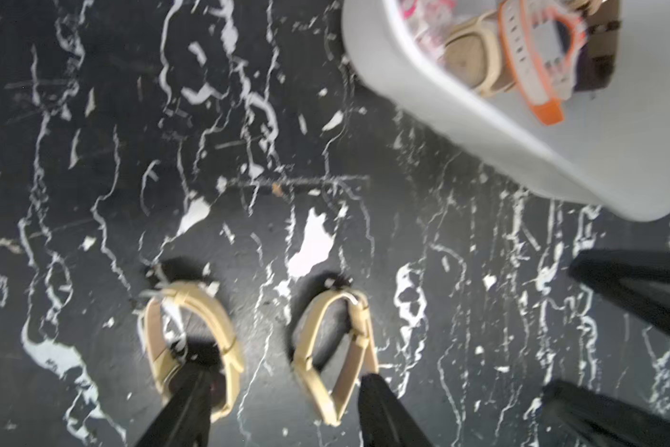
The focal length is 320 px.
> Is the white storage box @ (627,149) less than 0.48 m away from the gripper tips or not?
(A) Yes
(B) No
A
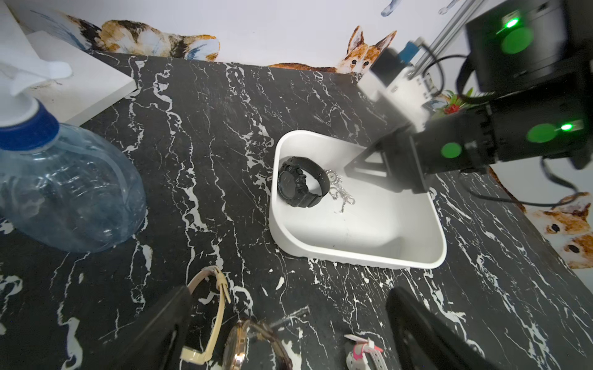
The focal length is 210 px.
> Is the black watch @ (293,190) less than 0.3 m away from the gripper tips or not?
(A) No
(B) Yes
B
